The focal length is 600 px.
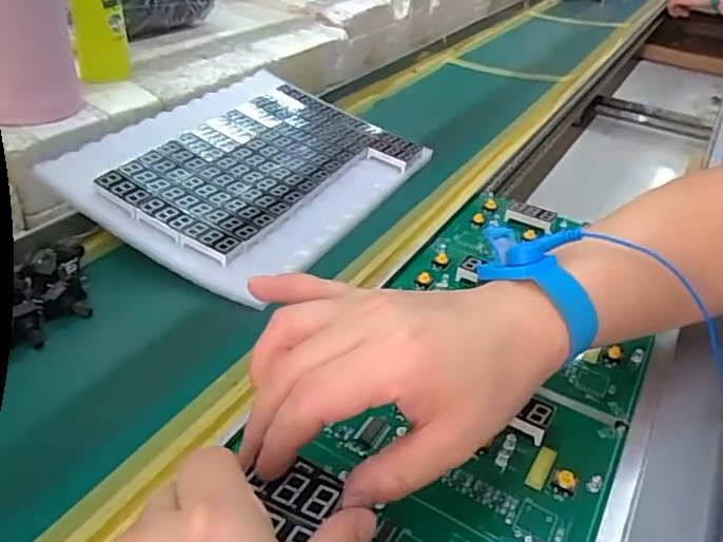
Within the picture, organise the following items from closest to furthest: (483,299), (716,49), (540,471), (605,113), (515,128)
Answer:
1. (483,299)
2. (540,471)
3. (515,128)
4. (605,113)
5. (716,49)

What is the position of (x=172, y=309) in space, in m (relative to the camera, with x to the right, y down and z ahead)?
(-0.119, 0.024, 0.379)

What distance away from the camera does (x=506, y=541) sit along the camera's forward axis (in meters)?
0.27

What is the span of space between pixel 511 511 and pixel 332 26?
626 millimetres

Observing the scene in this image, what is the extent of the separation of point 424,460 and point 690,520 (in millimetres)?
149

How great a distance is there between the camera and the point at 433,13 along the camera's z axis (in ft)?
3.13

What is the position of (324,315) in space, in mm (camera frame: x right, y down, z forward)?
(-16, 19, 250)

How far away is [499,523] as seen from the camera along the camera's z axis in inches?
11.01

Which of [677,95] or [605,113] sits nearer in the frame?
[605,113]

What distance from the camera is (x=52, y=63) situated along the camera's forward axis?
44.8 cm

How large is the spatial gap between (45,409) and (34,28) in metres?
0.28

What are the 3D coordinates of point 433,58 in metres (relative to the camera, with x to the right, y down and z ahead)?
(0.098, -0.289, 0.816)

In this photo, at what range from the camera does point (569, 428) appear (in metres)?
0.33

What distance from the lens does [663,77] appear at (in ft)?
3.92

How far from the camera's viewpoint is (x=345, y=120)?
556 mm

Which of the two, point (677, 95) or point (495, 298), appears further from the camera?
point (677, 95)

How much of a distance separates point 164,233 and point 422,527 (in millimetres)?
252

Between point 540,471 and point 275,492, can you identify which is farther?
point 540,471

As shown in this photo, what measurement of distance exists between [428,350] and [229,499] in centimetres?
8.7

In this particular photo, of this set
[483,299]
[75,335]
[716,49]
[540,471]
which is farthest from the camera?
[716,49]

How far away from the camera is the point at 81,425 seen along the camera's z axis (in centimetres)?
30.9

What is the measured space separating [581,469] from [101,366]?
265 mm

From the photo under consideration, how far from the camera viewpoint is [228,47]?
0.64 meters
